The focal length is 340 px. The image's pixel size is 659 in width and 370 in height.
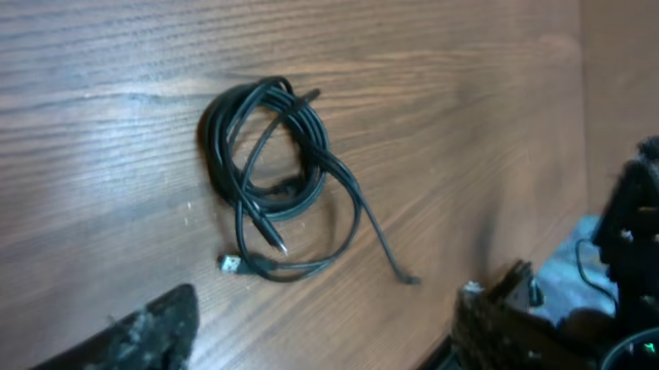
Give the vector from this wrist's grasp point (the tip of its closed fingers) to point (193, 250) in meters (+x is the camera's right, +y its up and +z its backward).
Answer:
(-0.096, -0.012, -0.139)

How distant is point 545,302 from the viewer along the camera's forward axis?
594 mm

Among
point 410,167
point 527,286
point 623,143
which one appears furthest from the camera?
point 623,143

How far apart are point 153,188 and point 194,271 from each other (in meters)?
0.065

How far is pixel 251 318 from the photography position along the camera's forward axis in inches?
10.41

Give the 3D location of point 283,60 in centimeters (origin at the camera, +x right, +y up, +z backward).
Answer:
(-3.8, 10.3, -27.3)

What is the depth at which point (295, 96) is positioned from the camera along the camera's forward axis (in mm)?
262

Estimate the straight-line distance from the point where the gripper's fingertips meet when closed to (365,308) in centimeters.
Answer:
26.7

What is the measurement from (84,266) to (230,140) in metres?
0.117

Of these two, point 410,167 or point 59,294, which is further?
point 410,167

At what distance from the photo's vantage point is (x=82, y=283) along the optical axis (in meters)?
0.195

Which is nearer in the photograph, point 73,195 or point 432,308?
point 73,195

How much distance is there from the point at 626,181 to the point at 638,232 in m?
0.049

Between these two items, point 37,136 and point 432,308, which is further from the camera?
point 432,308

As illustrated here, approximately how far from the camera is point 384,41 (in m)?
0.346

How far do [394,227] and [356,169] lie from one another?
0.284 ft

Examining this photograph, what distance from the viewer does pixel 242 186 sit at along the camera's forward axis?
0.765 feet

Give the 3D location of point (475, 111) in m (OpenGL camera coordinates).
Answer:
(0.202, 0.104, -0.466)

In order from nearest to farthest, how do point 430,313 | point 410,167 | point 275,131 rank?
point 275,131 < point 410,167 < point 430,313

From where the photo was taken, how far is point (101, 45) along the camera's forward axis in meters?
0.195

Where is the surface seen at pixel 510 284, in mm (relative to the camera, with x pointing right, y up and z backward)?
(279, -153, -518)

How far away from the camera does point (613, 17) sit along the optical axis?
691 millimetres

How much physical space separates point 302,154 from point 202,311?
0.470ft

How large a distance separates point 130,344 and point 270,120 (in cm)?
21.9

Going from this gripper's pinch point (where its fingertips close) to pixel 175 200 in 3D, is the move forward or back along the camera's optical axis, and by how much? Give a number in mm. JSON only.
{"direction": "forward", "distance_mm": 130}

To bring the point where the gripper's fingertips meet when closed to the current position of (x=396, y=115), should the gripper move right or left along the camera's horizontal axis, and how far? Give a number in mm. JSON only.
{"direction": "right", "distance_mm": 73}

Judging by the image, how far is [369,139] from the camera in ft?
1.107
